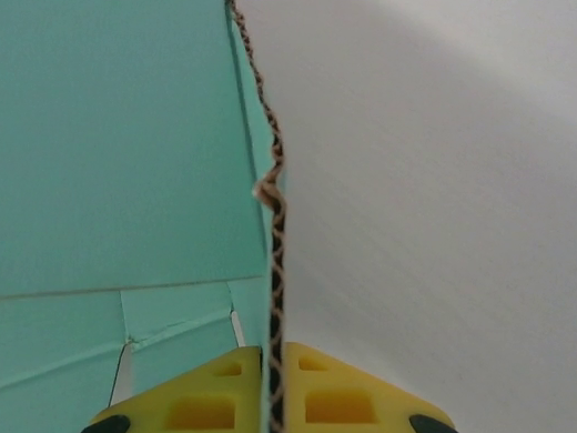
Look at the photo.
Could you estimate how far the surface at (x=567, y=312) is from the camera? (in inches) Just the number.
6.9
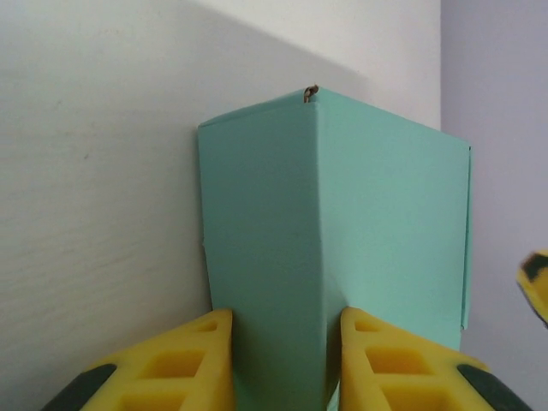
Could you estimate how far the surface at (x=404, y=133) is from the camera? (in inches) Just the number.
4.4
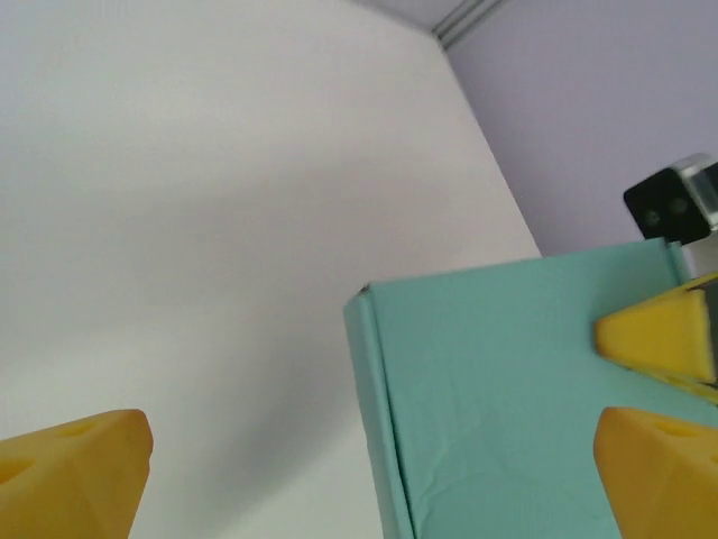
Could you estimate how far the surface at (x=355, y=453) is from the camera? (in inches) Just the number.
11.3
